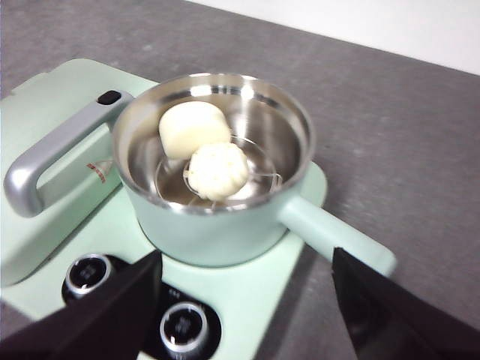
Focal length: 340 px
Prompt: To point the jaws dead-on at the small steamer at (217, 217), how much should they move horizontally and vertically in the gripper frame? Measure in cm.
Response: 2.0 centimeters left, 3.4 centimeters down

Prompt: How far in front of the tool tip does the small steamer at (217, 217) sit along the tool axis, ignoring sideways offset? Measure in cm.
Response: 9.8 centimeters

